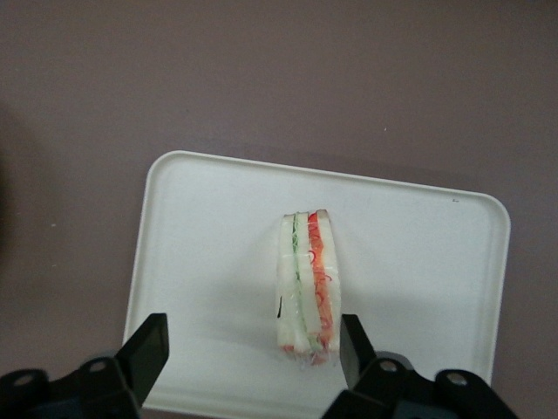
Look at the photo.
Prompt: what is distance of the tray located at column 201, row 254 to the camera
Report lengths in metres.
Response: 0.350 metres

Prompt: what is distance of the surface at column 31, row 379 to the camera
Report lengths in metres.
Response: 0.102 metres

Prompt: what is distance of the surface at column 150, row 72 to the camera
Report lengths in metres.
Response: 0.359 metres

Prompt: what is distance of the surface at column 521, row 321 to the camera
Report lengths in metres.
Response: 0.344 metres

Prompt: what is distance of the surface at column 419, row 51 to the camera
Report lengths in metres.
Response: 0.355 metres

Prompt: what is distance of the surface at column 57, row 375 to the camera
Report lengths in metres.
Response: 0.350 metres

